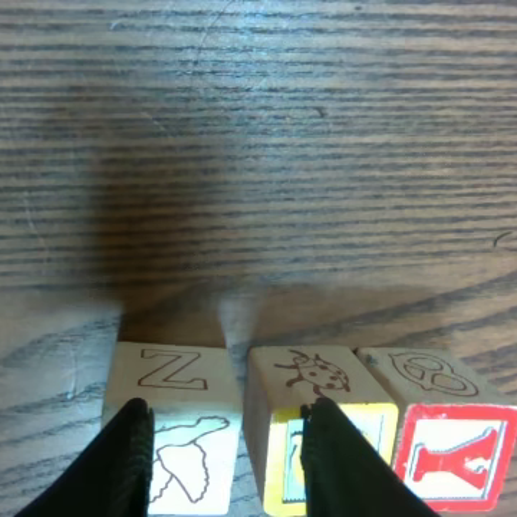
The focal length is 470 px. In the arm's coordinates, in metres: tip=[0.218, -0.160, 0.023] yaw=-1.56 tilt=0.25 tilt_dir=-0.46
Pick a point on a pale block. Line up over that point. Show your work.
Pale block: pixel (178, 375)
Where the gripper would land: (214, 407)
Gap right in the picture ≈ -0.007 m
Gap up in the picture ≈ 0.002 m
Picture right, in the arm's axes = (cos(yaw), sin(yaw)) = (cos(-1.56), sin(-1.56)) = (0.011, -1.000)
Picture up, in the arm's axes = (-sin(yaw), cos(yaw)) = (1.000, 0.011)
Move = gap right × picture right + gap up × picture up = -0.007 × (0.011, -1.000) + 0.002 × (1.000, 0.011) = (0.002, 0.007) m
Goal = tip + move = (0.218, -0.160) + (0.002, 0.007) = (0.220, -0.153) m
Length of the move = √(0.002² + 0.007²) = 0.007 m
Lined up before the move (within 0.02 m)? 0.007 < 0.02, so yes
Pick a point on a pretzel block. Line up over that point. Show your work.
Pretzel block: pixel (461, 418)
Where the gripper would land: (214, 407)
Gap right in the picture ≈ 0.058 m
Gap up in the picture ≈ -0.005 m
Picture right, in the arm's axes = (cos(yaw), sin(yaw)) = (cos(-1.56), sin(-1.56)) = (0.011, -1.000)
Picture up, in the arm's axes = (-sin(yaw), cos(yaw)) = (1.000, 0.011)
Move = gap right × picture right + gap up × picture up = 0.058 × (0.011, -1.000) + (-0.005) × (1.000, 0.011) = (-0.004, -0.058) m
Goal = tip + move = (0.218, -0.160) + (-0.004, -0.058) = (0.214, -0.218) m
Length of the move = √((-0.004)² + (-0.058)²) = 0.058 m
Lined up before the move (within 0.02 m)? 0.058 ≥ 0.02, so no
